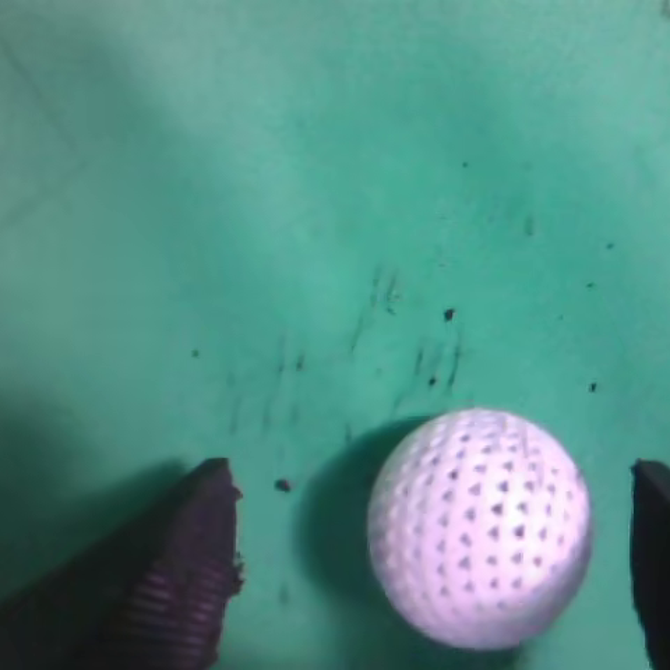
How far to the left or right of where the gripper is pointing is the golf ball at <479, 528>?

0.3 inches right.

